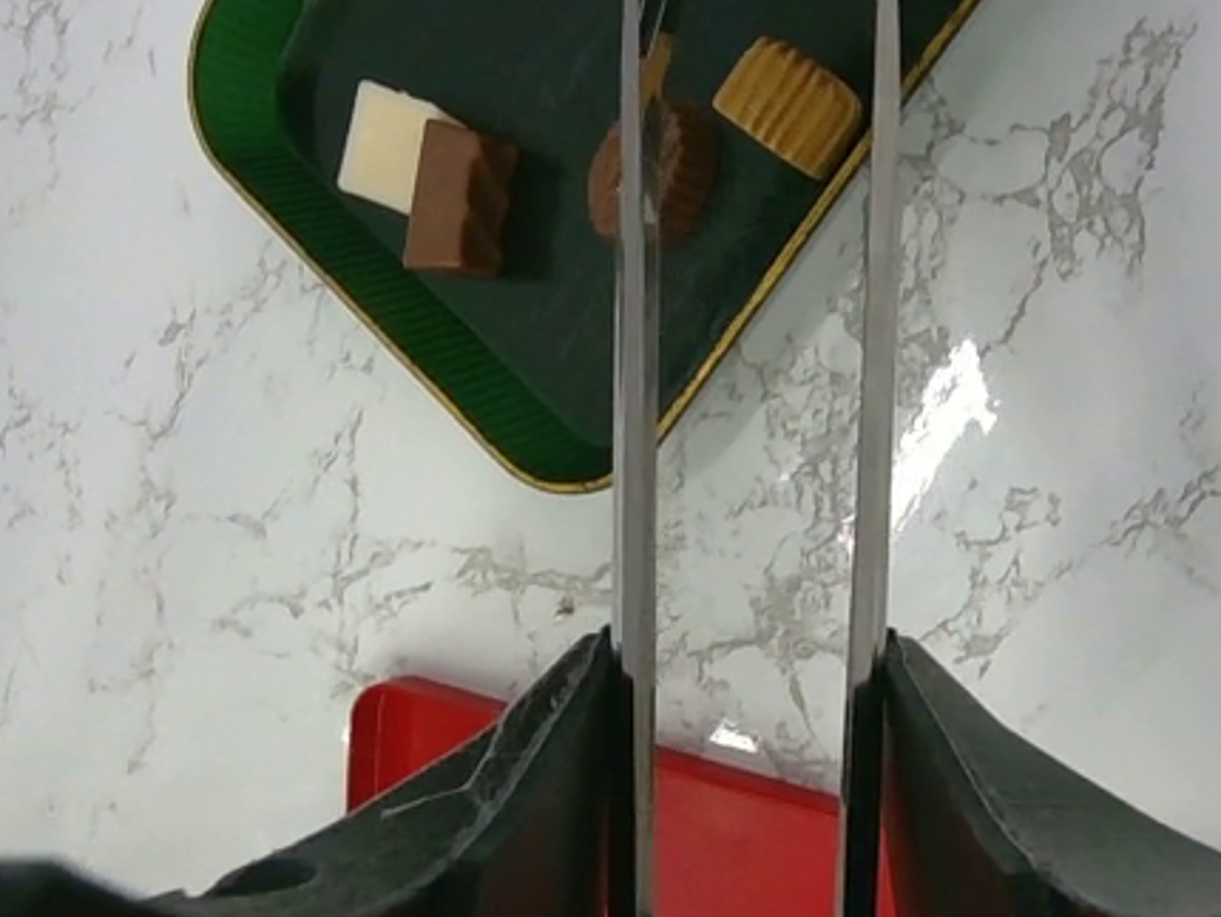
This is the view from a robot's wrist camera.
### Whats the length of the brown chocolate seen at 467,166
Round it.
approximately 3 centimeters

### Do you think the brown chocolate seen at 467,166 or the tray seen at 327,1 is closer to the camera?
the brown chocolate

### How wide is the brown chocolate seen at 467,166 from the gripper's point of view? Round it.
approximately 2 centimeters

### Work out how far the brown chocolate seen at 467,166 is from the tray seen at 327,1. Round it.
approximately 9 centimeters

